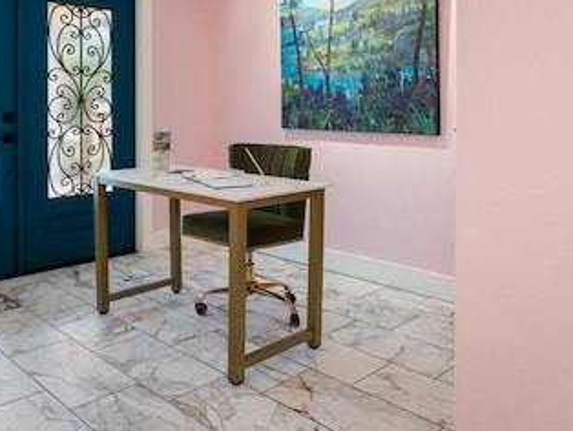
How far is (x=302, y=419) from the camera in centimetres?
235

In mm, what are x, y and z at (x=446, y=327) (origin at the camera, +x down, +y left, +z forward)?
(592, -865, 3318)

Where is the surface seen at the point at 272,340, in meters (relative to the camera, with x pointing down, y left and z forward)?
(0.63, 0.08, 3.04)

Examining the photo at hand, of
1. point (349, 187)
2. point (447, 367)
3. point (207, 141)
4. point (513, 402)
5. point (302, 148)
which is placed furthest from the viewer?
point (207, 141)

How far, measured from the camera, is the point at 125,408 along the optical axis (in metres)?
2.36

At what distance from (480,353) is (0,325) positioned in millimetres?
2640

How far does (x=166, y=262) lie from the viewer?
443cm

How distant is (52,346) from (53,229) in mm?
1468

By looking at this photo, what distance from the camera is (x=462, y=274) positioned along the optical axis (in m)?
1.49

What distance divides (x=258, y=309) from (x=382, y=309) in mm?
752

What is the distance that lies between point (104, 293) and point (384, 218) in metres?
1.93

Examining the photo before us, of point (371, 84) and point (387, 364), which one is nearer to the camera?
point (387, 364)

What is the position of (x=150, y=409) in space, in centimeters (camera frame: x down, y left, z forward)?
(76, 55, 235)

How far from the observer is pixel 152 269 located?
4212 mm

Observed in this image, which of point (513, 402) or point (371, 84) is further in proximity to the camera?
point (371, 84)

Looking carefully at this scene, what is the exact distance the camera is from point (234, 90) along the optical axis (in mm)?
4720

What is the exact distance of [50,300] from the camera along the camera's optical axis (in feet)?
11.6

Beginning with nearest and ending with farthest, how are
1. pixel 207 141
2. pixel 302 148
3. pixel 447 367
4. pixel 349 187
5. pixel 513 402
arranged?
pixel 513 402, pixel 447 367, pixel 302 148, pixel 349 187, pixel 207 141

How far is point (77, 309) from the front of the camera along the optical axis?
3396 mm

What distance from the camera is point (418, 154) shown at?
148 inches

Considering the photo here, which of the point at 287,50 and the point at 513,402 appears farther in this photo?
the point at 287,50

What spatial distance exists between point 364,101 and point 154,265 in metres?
1.99

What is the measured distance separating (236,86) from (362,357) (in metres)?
2.64
